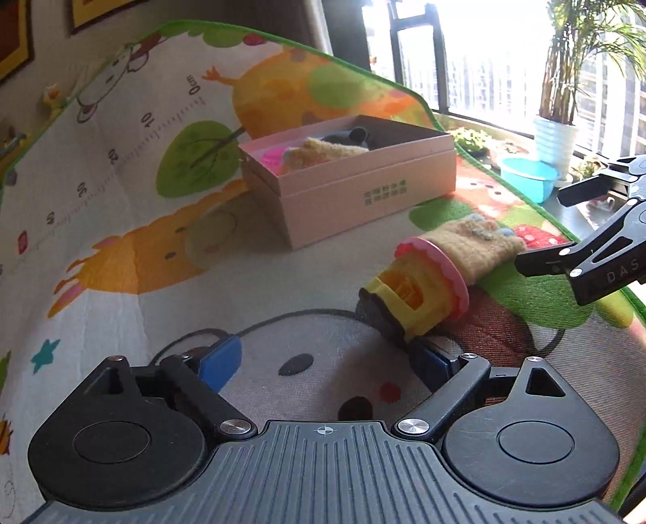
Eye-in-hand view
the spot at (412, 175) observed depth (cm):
28
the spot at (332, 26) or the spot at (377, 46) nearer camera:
spot at (332, 26)
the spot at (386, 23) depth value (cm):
249
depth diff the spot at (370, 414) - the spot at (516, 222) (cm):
-12
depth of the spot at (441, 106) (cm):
251
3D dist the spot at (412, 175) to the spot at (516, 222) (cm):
12
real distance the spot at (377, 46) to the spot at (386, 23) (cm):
35
